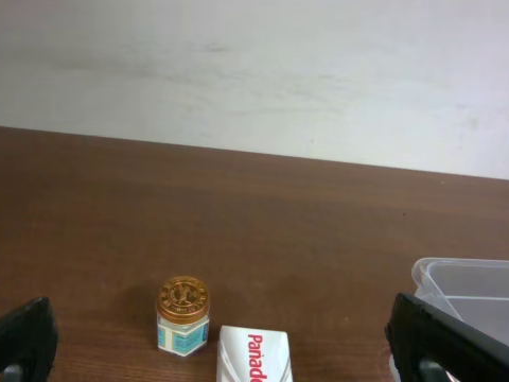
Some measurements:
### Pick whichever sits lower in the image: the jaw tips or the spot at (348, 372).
In the image, the spot at (348, 372) appears lower than the jaw tips.

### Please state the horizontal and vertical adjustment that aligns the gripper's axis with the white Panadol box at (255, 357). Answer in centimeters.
To line the gripper up with the white Panadol box at (255, 357) in its own frame, it should move 2.1 centimeters right and 13.7 centimeters down.

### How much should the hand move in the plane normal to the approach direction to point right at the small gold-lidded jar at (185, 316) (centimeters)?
The gripper should go 2.8 centimeters left and 11.2 centimeters down.

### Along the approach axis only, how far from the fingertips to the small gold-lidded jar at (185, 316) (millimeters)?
Around 107 millimeters to go.

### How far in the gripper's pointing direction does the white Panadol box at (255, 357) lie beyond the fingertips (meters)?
Still 0.094 meters.

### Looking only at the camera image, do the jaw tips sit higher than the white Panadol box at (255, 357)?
Yes.

